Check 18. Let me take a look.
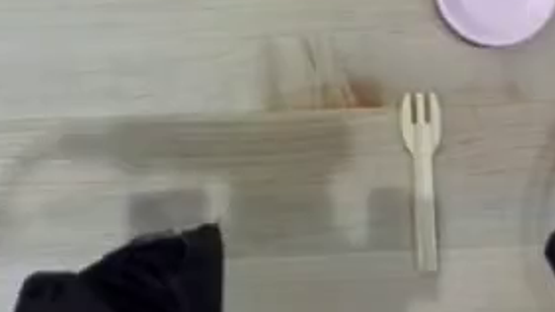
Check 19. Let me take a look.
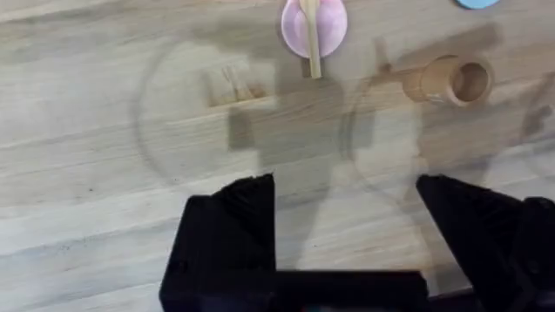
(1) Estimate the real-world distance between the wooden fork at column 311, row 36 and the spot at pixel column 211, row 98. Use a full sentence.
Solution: The wooden fork at column 311, row 36 and the spot at pixel column 211, row 98 sit about 0.143 m from each other.
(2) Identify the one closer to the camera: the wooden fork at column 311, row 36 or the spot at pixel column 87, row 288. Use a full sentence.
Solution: For the wooden fork at column 311, row 36 versus the spot at pixel column 87, row 288, closer to the camera is the wooden fork at column 311, row 36.
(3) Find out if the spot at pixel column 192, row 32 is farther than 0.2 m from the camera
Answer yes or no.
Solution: yes
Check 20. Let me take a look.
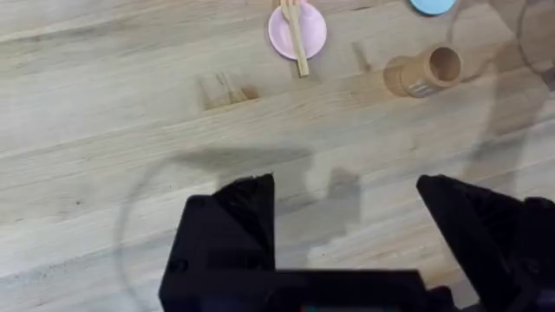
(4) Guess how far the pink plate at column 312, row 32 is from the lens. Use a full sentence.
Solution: The pink plate at column 312, row 32 is at a depth of 0.428 m.
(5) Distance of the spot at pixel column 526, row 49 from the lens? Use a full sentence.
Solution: The depth of the spot at pixel column 526, row 49 is 0.480 m.
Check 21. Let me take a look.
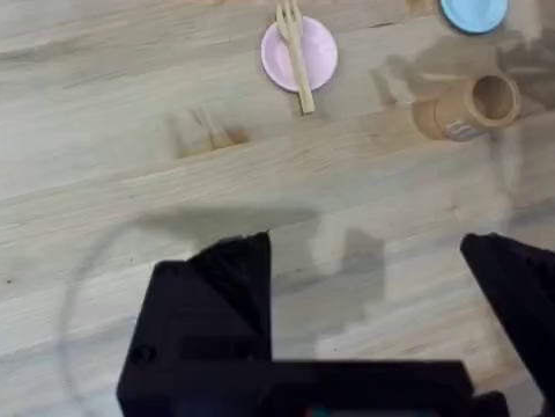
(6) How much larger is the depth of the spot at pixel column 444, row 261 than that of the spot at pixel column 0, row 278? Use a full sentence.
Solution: The depth offset of the spot at pixel column 444, row 261 relative to the spot at pixel column 0, row 278 is 0.067 m.
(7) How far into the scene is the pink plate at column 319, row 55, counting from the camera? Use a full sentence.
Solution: The range from the camera to the pink plate at column 319, row 55 is 0.438 m.
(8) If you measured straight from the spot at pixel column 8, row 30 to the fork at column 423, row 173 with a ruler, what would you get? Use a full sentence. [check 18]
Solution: The distance of the spot at pixel column 8, row 30 from the fork at column 423, row 173 is about 0.273 m.
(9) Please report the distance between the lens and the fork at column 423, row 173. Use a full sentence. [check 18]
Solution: The image puts the fork at column 423, row 173 at a depth of 0.463 m.
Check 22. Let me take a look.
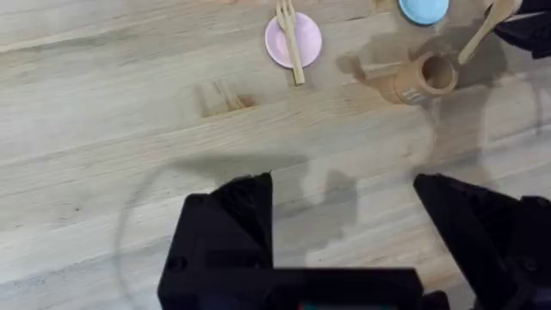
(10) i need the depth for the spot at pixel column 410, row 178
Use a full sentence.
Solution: The spot at pixel column 410, row 178 appears at a camera distance of 0.450 m.
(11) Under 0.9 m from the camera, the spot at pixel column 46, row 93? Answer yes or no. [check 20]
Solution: yes
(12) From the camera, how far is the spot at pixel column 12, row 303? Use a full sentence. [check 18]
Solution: The spot at pixel column 12, row 303 sits 0.427 m from the camera.
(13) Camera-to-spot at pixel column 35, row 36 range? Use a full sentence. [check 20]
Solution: The spot at pixel column 35, row 36 has a depth from the camera of 0.386 m.
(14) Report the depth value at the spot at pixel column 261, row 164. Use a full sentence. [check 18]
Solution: The spot at pixel column 261, row 164 sits 0.450 m from the camera.
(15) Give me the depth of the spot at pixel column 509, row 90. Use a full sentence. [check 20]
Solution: The distance from the camera to the spot at pixel column 509, row 90 is 0.473 m.
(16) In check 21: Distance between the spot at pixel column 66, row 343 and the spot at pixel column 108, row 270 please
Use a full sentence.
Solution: The distance of the spot at pixel column 66, row 343 from the spot at pixel column 108, row 270 is about 0.075 m.
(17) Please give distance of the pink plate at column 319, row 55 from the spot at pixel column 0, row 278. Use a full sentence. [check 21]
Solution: A string stretched from the pink plate at column 319, row 55 to the spot at pixel column 0, row 278 would measure 0.376 m.
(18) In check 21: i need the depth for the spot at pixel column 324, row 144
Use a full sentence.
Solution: The spot at pixel column 324, row 144 lies at roughly 0.439 m from the camera.
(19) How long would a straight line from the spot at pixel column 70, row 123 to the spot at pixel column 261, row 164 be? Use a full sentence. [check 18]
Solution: The real-world distance between the spot at pixel column 70, row 123 and the spot at pixel column 261, row 164 is approximately 0.121 m.
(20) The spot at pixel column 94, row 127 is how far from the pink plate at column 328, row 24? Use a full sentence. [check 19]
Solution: A straight line from the pink plate at column 328, row 24 to the spot at pixel column 94, row 127 would be 0.317 m long.
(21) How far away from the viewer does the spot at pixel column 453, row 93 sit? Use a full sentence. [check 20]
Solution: The depth of the spot at pixel column 453, row 93 is 0.461 m.
